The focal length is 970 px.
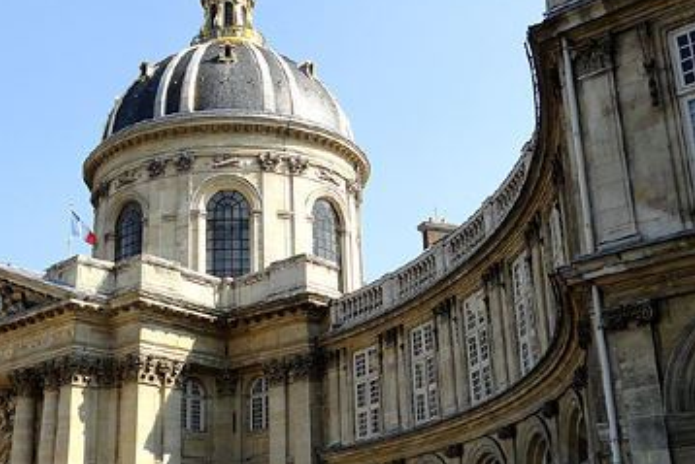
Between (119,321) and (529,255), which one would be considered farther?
(119,321)

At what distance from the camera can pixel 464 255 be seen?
2672 centimetres

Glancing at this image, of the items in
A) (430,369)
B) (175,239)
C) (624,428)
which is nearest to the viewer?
(624,428)

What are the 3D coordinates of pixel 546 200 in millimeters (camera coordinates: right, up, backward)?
(4188, 647, -20483)

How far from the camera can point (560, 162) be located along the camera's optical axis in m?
17.8

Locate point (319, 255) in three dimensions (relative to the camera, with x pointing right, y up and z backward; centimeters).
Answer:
(-119, -99, -4074)

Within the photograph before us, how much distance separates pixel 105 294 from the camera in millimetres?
32154

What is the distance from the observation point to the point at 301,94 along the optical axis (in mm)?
43270

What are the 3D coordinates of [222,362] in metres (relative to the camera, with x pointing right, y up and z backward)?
(-4.39, -4.56, -33.84)

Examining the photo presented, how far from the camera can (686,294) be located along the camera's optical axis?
1339 centimetres

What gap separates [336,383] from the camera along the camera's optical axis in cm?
3177

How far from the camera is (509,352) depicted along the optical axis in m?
23.9

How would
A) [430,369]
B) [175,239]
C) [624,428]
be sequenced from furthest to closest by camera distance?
[175,239] > [430,369] > [624,428]

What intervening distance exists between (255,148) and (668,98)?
90.0 ft

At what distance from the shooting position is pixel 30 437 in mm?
31328

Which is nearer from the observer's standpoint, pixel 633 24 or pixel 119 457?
pixel 633 24

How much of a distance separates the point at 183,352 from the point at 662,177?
70.7 ft

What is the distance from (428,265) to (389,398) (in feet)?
14.4

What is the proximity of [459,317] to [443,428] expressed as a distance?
3.09m

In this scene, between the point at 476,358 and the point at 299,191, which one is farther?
the point at 299,191

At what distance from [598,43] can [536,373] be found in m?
8.09

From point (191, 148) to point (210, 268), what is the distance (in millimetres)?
5163

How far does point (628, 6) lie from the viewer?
1496 centimetres
